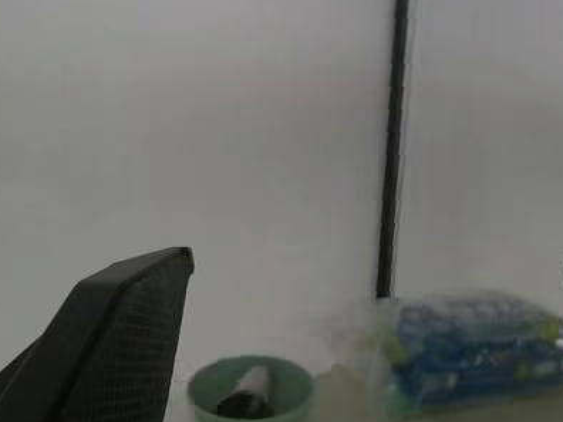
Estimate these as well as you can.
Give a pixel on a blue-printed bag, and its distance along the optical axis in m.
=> (x=482, y=347), 0.63 meters
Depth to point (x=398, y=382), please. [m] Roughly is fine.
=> 0.61 meters
